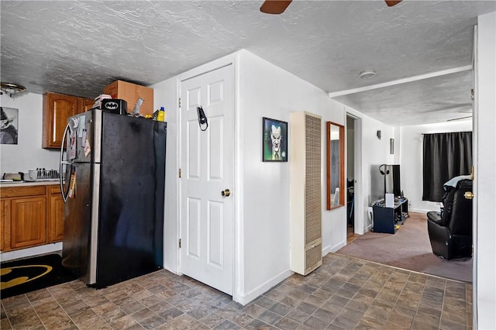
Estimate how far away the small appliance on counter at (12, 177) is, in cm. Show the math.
Edge pixels: (0, 179), (24, 179)
Real size ≈ 32.4 cm
Size in the image = 24 - 0 = 24 px
Focal length ≈ 260 px
Distance from the camera = focal length * real size / size in the image = 260 * 32.4 / 24 = 351.0 cm
